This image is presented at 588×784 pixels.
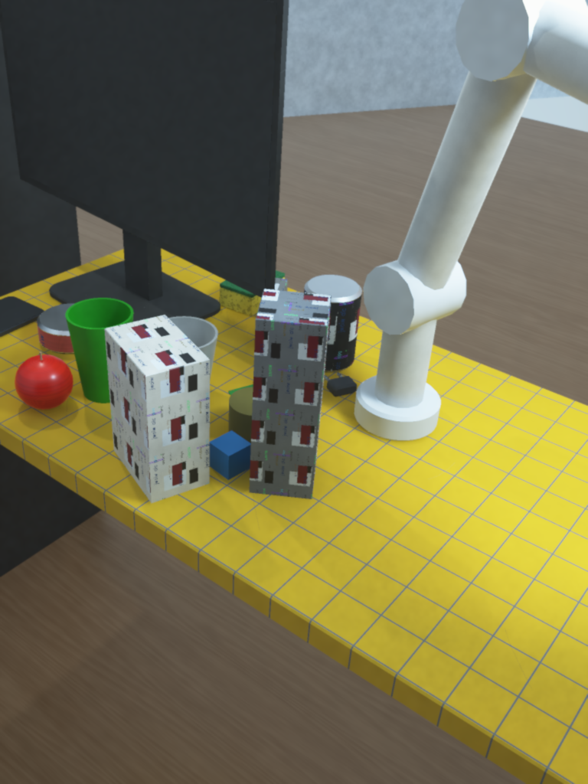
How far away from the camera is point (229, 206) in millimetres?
1001

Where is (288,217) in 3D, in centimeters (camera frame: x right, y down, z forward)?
(-2.5, -74.8, 357.3)

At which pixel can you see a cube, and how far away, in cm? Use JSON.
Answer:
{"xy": [230, 455], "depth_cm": 88.4}

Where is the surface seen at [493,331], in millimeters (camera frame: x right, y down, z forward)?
(677, -204, 2822)

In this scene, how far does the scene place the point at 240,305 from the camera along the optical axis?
1.21 meters

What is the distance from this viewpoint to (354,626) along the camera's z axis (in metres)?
0.74

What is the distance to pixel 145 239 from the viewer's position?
1.15 metres

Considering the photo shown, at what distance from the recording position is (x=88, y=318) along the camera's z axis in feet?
3.29

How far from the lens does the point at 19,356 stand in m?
1.09

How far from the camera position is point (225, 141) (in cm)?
96.3

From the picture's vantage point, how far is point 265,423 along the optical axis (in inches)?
32.79

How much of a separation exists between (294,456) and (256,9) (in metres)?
0.46

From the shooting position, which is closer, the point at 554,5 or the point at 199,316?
the point at 554,5

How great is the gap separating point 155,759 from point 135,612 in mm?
338

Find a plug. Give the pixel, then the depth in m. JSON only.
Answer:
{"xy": [341, 385], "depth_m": 1.043}

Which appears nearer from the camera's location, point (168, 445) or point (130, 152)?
point (168, 445)

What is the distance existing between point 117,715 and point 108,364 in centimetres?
90.6

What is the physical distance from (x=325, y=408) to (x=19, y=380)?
0.36 metres

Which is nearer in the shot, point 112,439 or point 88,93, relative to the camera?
point 112,439
